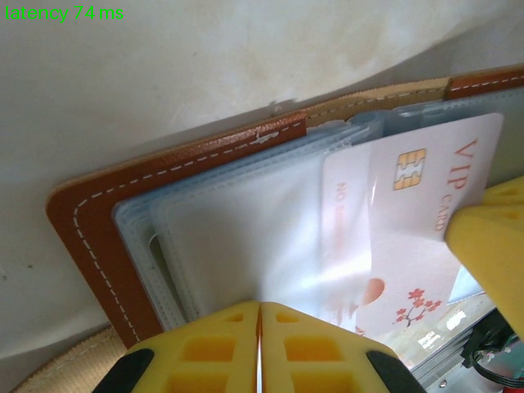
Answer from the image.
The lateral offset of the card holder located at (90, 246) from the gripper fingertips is 0.034 metres left.
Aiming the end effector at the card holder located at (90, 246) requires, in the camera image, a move up.
